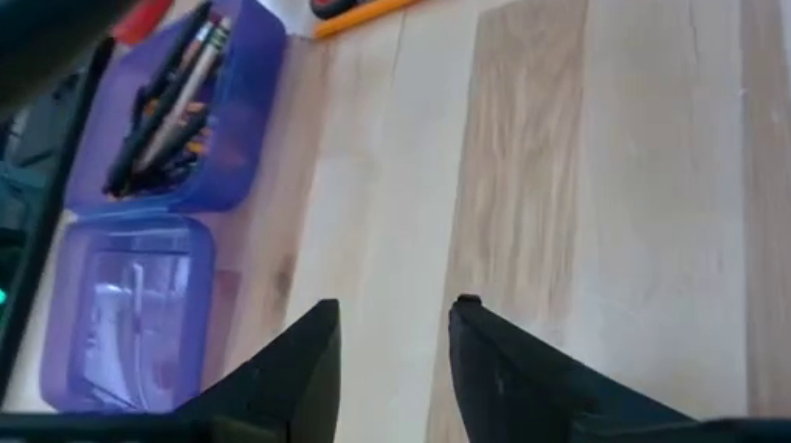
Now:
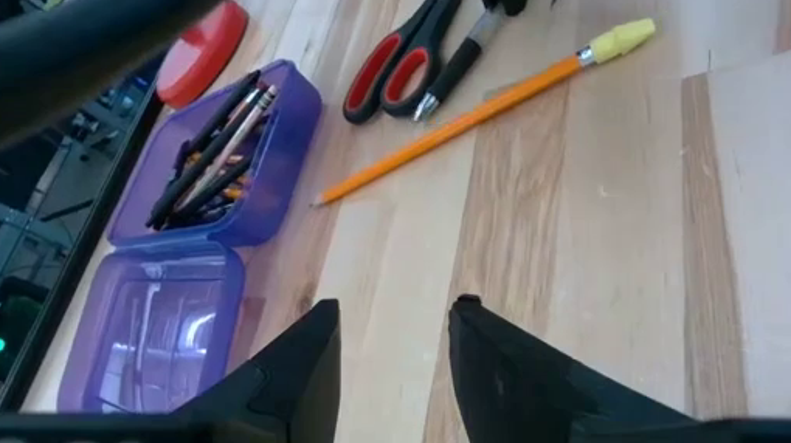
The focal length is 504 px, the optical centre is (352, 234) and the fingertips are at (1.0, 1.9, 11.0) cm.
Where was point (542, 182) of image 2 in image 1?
[554, 136]
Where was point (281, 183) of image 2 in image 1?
[246, 137]
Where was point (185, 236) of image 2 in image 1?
[145, 205]
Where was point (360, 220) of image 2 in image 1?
[340, 182]
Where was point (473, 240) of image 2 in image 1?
[473, 212]
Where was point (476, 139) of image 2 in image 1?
[471, 79]
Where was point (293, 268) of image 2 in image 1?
[269, 238]
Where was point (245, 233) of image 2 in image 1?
[213, 196]
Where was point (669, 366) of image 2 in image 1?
[724, 367]
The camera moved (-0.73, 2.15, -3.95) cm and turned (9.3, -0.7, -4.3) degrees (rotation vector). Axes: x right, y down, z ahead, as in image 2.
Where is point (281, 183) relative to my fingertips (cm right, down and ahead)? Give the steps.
In image 1: (246, 137)
Lens distortion: small
Without the rotation = (246, 137) rotated by (-9.3, 0.7, 4.3) degrees = (259, 213)
Disparity in y = 213 − 183 = 30 px
Pixels from centre = 213 − 234 = -21 px
Depth = (focal length × move down − pixels from centre × move ahead) / disparity = (504 × 2.15 − (-21) × (-3.95)) / 30 = (1083.6 − 82.95) / 30 = 1000.65 / 30 = 33.4 cm
Right of the camera = (x − centre x) × depth / focal length = (281 − 352) × 33.4 / 504 = -4.7 cm
Down from the camera = (y − centre y) × depth / focal length = (183 − 234) × 33.4 / 504 = -3.4 cm
From the fingertips = (right, down, depth) − fingertips = (-4.7, -3.4, 33.4) − (1.0, 1.9, 11.0) = (-5.7, -5.3, 22.4) cm
Would the fingertips close on that exact spot? no
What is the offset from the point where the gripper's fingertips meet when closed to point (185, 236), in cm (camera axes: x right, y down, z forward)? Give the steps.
In image 1: (145, 205)
Lens distortion: small
Without the rotation = (145, 205) rotated by (-9.3, 0.7, 4.3) degrees = (152, 272)
Disparity in y = 272 − 236 = 36 px
Pixels from centre = 272 − 234 = 38 px
Depth = (focal length × move down − pixels from centre × move ahead) / disparity = (504 × 2.15 − 38 × (-3.95)) / 36 = (1083.6 − (-150.1)) / 36 = 1233.7 / 36 = 34.3 cm
Right of the camera = (x − centre x) × depth / focal length = (185 − 352) × 34.3 / 504 = -11.4 cm
Down from the camera = (y − centre y) × depth / focal length = (236 − 234) × 34.3 / 504 = 0.1 cm
From the fingertips = (right, down, depth) − fingertips = (-11.4, 0.1, 34.3) − (1.0, 1.9, 11.0) = (-12.4, -1.8, 23.3) cm
Would the fingertips close on that exact spot? no
